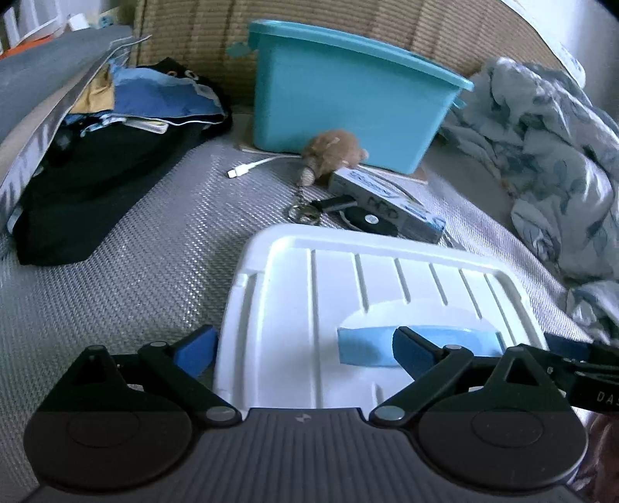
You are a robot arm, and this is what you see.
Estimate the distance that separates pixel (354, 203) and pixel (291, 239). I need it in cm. Somewhere around 9.6 centimeters.
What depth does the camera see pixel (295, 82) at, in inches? Somewhere near 10.1 inches.
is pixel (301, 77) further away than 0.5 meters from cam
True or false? false
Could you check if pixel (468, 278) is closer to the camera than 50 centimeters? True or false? true
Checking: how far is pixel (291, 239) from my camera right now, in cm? Somewhere near 19.3 centimeters.
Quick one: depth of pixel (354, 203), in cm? Somewhere near 26.3 centimeters.
